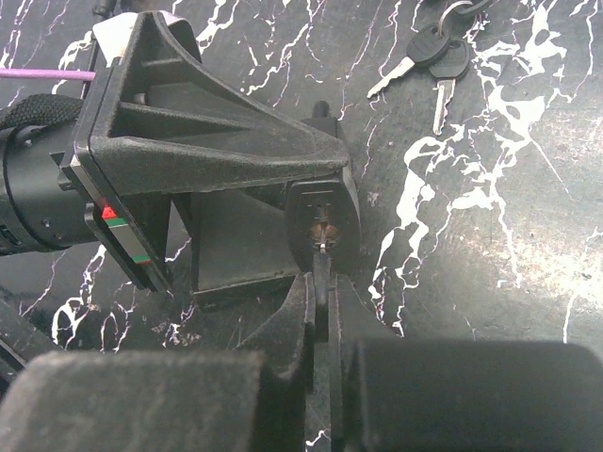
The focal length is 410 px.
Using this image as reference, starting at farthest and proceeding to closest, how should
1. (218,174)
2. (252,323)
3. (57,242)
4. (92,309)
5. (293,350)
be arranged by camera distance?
(92,309), (252,323), (57,242), (218,174), (293,350)

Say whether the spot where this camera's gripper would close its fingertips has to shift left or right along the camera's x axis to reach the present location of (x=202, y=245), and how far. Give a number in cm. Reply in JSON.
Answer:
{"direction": "left", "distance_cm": 5.1}

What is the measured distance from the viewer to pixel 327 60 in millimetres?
253

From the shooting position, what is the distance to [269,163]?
14.1 centimetres

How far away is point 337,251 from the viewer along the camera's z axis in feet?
0.561

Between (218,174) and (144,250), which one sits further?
(144,250)

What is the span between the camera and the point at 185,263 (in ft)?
0.874

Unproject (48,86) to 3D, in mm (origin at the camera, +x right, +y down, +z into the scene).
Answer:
(-216, -120, 365)

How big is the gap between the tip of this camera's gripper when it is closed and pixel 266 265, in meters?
0.048

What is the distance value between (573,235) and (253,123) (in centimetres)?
15.1

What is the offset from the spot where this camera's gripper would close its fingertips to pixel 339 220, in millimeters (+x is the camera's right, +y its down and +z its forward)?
(12, -21, 10)

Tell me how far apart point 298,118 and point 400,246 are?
10.3 centimetres

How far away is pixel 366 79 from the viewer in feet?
0.784

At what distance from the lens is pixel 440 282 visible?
0.199m

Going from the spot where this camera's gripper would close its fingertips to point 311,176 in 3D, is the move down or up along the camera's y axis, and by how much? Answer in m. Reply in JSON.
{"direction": "up", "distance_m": 0.037}

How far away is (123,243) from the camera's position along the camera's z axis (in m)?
0.161

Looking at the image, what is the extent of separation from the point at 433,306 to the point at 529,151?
0.090m

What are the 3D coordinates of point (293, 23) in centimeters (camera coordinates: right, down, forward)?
(-0.5, -13.3, 27.0)

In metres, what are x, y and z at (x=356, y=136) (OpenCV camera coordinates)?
(0.032, -0.052, 0.234)

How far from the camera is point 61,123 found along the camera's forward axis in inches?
7.16

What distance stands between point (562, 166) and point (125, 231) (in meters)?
0.194

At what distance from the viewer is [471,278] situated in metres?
0.193

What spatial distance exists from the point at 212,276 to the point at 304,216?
0.204 ft

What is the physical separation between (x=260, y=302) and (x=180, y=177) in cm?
11.7

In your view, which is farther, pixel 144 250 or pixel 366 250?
pixel 366 250

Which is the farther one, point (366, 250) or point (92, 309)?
point (92, 309)

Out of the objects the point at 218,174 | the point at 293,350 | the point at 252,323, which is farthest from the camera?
the point at 252,323
